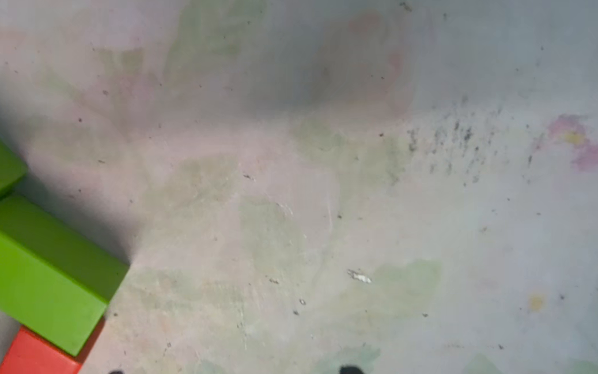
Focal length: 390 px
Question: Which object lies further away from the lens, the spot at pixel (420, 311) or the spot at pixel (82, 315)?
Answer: The spot at pixel (420, 311).

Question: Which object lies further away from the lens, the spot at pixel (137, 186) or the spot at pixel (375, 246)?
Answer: The spot at pixel (375, 246).

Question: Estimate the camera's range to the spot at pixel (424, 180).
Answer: 18.4cm.

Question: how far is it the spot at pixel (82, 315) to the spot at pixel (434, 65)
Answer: 17.1cm.

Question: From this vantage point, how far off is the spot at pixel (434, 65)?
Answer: 17.1cm.

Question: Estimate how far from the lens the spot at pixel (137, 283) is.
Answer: 17.6cm.

